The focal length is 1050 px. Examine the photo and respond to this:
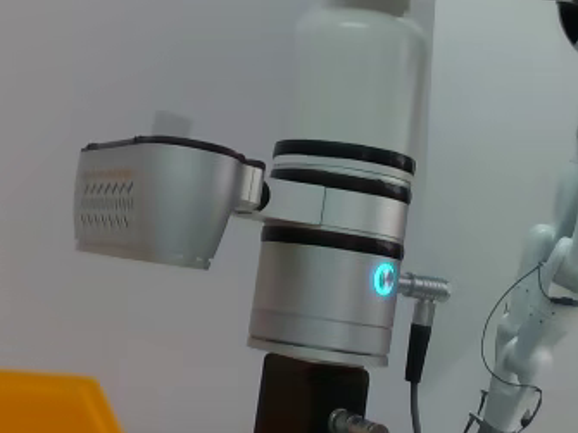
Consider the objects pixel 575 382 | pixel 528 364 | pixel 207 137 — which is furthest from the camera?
pixel 575 382

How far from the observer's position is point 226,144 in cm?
81.8

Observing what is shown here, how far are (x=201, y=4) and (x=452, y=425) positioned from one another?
166.4 cm

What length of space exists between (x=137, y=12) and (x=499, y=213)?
1.53m

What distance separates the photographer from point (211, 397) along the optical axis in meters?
0.83

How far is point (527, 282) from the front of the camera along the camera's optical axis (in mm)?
1935

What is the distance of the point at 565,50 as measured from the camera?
7.269 ft

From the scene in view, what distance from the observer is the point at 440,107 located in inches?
87.54

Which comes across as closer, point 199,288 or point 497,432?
point 199,288

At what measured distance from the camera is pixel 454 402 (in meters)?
2.29

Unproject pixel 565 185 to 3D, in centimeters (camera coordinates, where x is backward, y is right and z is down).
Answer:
(-204.4, 53.4, -6.0)

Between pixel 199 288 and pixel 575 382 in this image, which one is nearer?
pixel 199 288

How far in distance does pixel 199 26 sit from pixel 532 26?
1.52 metres

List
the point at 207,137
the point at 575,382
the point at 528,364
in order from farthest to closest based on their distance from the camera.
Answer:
the point at 575,382 → the point at 528,364 → the point at 207,137

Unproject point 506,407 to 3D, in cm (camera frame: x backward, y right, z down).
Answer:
(-193.1, 39.6, 34.9)

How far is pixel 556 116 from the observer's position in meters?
2.22

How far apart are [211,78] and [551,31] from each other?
1545mm

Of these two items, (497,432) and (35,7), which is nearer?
(35,7)

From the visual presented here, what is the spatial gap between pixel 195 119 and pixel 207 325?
0.16 metres

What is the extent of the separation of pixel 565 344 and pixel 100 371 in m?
1.57

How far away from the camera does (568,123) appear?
2.23 m

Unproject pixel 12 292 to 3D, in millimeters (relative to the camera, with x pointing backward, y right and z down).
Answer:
(-847, -222, 61)

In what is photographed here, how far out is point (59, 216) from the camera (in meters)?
0.84
